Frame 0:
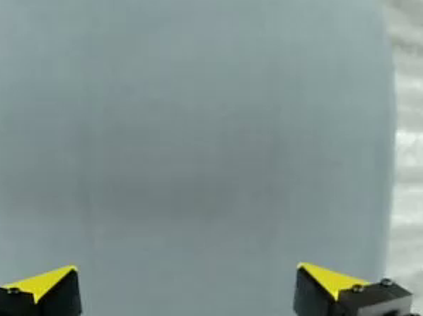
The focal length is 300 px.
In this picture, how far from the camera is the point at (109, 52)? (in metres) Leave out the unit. 0.316
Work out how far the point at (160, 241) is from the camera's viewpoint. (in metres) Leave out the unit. 0.320
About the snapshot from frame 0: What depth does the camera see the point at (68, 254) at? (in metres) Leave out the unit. 0.310
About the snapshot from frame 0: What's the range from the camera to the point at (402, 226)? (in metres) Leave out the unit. 0.349
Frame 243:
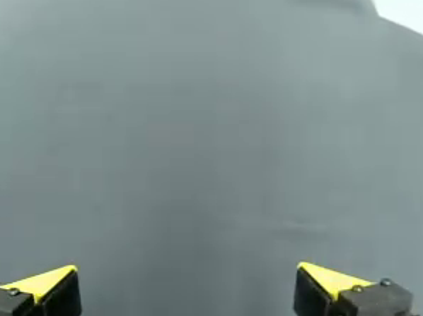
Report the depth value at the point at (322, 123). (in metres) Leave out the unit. 0.281
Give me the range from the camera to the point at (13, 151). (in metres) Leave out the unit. 0.222
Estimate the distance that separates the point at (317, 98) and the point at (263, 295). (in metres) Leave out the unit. 0.201
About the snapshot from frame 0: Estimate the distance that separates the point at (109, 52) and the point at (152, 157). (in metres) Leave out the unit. 0.131
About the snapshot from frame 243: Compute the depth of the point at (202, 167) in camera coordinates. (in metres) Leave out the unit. 0.242
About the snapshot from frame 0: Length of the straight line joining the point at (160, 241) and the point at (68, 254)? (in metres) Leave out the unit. 0.112
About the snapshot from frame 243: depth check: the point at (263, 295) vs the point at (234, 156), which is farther point at (234, 156)
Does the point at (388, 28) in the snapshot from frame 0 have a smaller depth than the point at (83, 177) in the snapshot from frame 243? No
